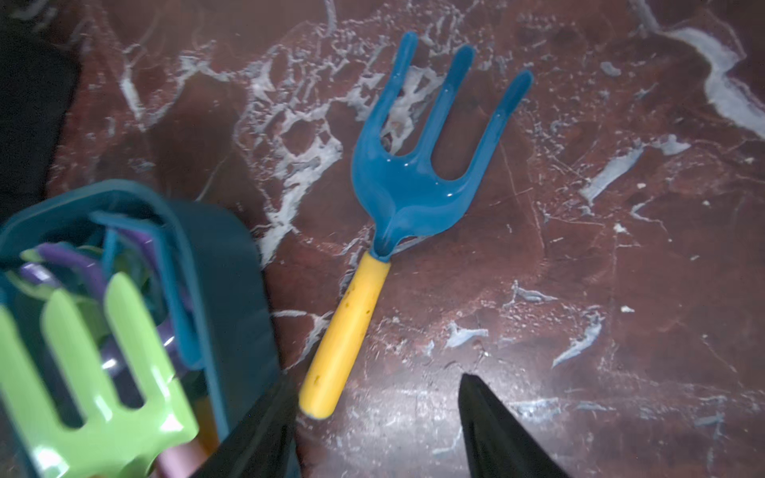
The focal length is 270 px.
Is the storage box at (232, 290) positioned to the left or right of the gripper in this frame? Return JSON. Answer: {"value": "left"}
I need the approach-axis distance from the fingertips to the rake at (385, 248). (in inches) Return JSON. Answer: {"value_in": 2.8}
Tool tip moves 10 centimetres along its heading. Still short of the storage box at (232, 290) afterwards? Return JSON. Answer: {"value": false}
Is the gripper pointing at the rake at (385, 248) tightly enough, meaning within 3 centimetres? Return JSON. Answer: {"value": true}
